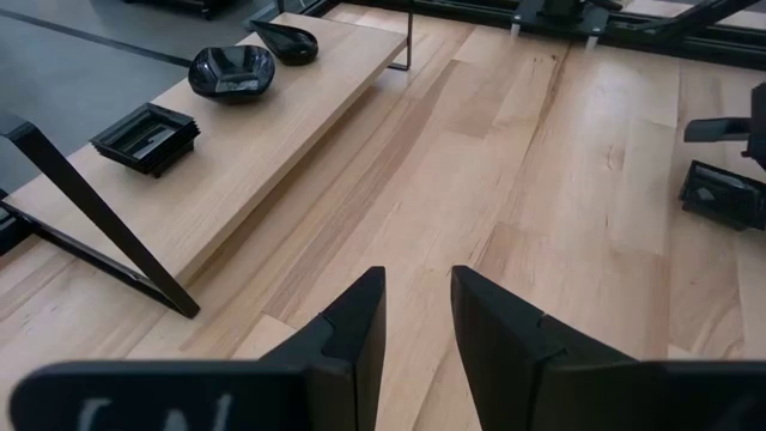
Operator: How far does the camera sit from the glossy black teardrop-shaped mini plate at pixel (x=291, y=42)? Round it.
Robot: 44 centimeters.
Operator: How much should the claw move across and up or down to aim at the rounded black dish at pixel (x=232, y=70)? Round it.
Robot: Left by 17 centimeters, then up by 6 centimeters.
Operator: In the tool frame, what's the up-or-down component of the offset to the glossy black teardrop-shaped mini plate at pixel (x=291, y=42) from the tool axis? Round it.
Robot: Up by 9 centimeters.
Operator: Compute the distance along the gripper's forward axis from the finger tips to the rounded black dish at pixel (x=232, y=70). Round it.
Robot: 33 centimeters.
